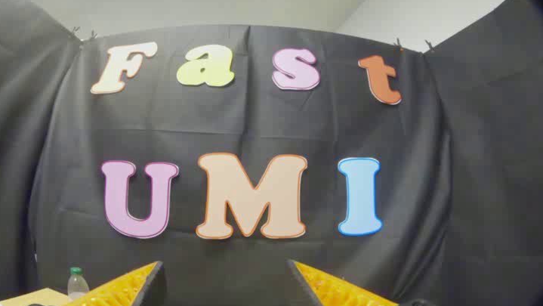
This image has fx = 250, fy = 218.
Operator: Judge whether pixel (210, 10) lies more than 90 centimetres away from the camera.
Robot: yes
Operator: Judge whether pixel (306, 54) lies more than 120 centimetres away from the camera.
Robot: no
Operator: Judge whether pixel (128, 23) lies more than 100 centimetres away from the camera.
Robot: yes
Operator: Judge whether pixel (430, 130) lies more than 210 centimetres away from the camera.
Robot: no
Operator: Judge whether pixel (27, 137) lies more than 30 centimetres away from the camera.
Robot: yes
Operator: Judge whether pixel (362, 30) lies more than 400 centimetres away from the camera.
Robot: no
